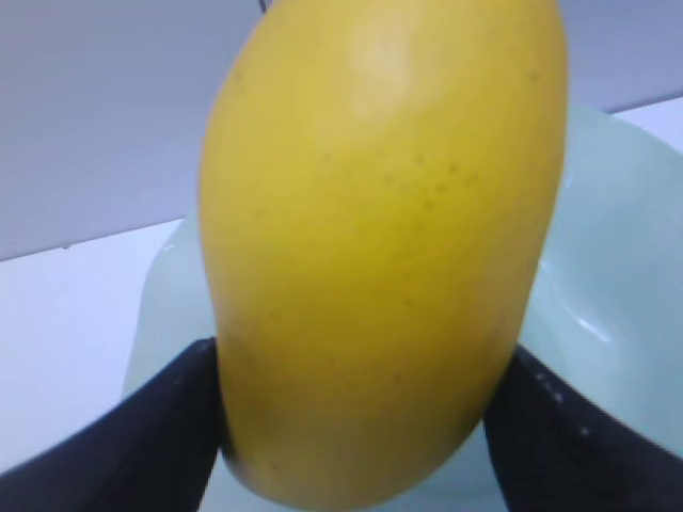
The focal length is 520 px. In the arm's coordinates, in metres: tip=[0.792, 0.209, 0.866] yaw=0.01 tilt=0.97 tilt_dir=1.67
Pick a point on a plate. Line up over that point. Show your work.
Plate: at (608, 277)
Where the gripper would land: (353, 392)
Gap right in the picture ~ 0.093 m
Gap up in the picture ~ 0.066 m
Picture right, in the arm's axes = (cos(yaw), sin(yaw)) = (cos(0.01), sin(0.01)) = (1.000, 0.010)
Picture up, in the arm's axes = (-sin(yaw), cos(yaw)) = (-0.010, 1.000)
Move = gap right * picture right + gap up * picture up = 0.093 * (1.000, 0.010) + 0.066 * (-0.010, 1.000) = (0.092, 0.067) m
Target = tip + move = (0.792, 0.209) + (0.092, 0.067) = (0.884, 0.276) m
Distance to move = sqrt(0.092**2 + 0.067**2) = 0.114 m
Lined up already (within 0.02 m)? 0.114 >= 0.02, so no
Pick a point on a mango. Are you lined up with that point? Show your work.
Mango: at (379, 245)
Where the gripper would land: (353, 392)
Gap right in the picture ~ 0.010 m
Gap up in the picture ~ 0.001 m
Picture right, in the arm's axes = (cos(yaw), sin(yaw)) = (cos(0.01), sin(0.01)) = (1.000, 0.010)
Picture up, in the arm's axes = (-sin(yaw), cos(yaw)) = (-0.010, 1.000)
Move = gap right * picture right + gap up * picture up = 0.010 * (1.000, 0.010) + 0.001 * (-0.010, 1.000) = (0.010, 0.001) m
Target = tip + move = (0.792, 0.209) + (0.010, 0.001) = (0.802, 0.210) m
Distance to move = sqrt(0.010**2 + 0.001**2) = 0.010 m
Lined up (within 0.02 m)? 0.010 < 0.02, so yes
